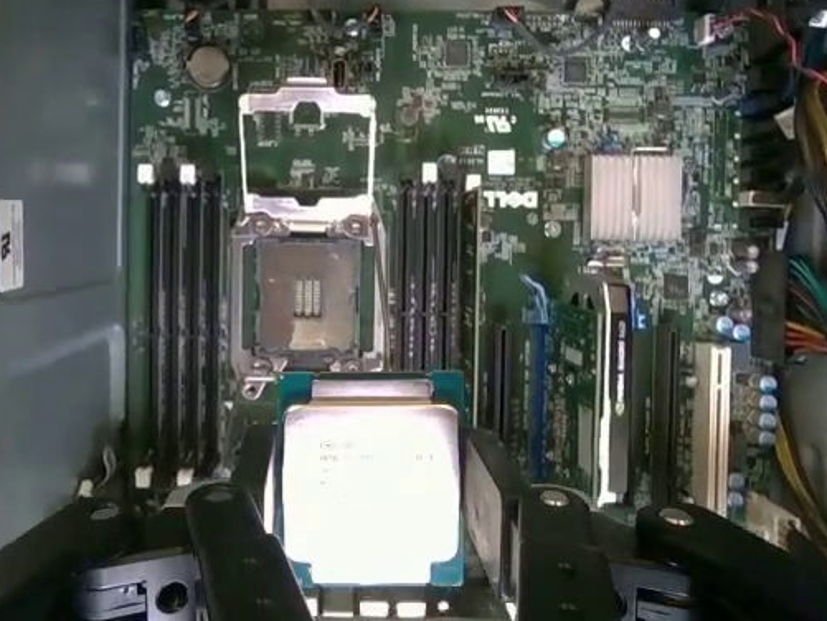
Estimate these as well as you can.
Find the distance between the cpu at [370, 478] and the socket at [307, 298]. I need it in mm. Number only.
175
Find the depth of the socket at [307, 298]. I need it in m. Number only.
0.322
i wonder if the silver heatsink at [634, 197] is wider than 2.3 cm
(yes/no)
yes
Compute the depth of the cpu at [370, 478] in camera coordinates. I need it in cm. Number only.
14.9
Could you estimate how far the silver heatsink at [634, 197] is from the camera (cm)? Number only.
31.2
